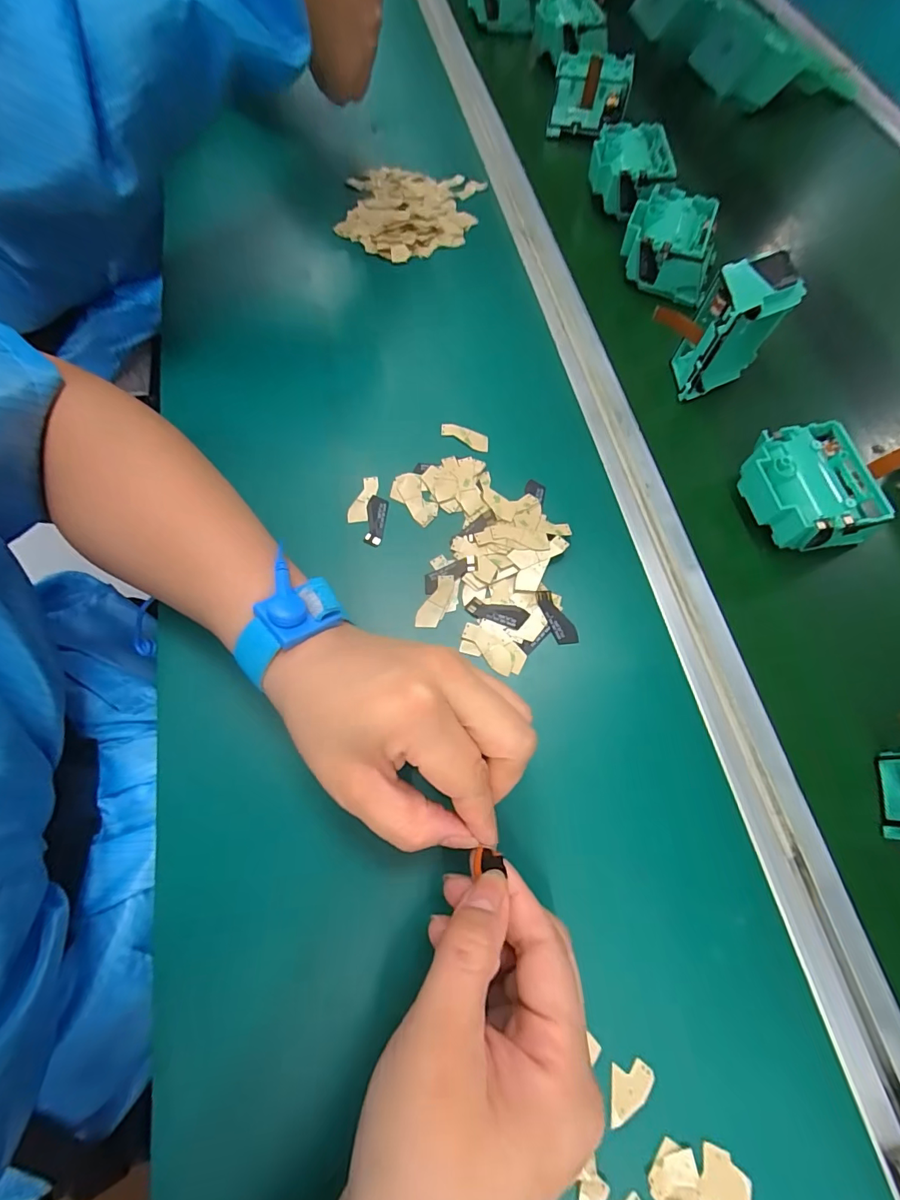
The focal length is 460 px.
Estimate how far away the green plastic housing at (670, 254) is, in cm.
37.8
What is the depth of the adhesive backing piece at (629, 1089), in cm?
20.3
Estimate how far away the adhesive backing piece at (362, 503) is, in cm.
31.2
